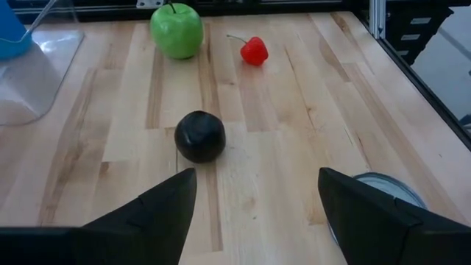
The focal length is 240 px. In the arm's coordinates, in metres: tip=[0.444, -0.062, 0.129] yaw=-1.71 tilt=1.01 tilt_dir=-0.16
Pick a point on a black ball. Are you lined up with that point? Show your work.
Black ball: at (200, 132)
Where the gripper would land if it went straight down: (245, 248)
Gap right in the picture: about -0.046 m
Gap up in the picture: about 0.101 m
Picture right, in the arm's axes = (cos(yaw), sin(yaw)) = (cos(-1.71), sin(-1.71)) = (-0.139, -0.990)
Picture up, in the arm's axes = (-sin(yaw), cos(yaw)) = (0.990, -0.139)
Move = gap right * picture right + gap up * picture up = -0.046 * (-0.139, -0.990) + 0.101 * (0.990, -0.139) = (0.106, 0.032) m
Target = tip + move = (0.444, -0.062) + (0.106, 0.032) = (0.550, -0.030) m
Length of the move = sqrt(0.106^2 + 0.032^2) = 0.111 m
Lined up (within 0.02 m)? 0.111 >= 0.02, so no
